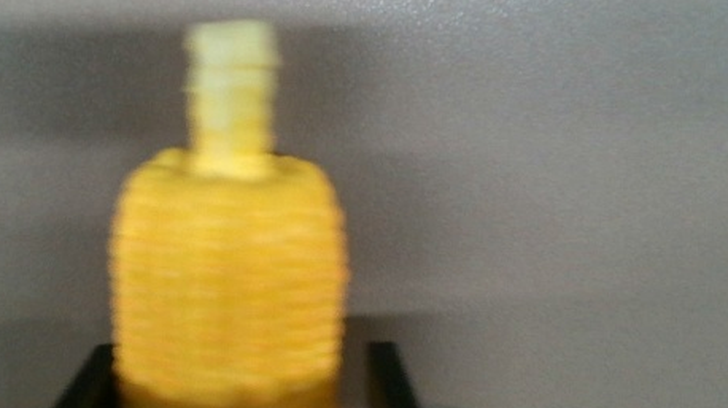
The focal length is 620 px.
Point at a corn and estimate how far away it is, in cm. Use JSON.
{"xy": [229, 273], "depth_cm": 11.8}
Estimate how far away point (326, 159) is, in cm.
15.0
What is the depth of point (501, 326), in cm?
15.9
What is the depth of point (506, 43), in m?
0.144
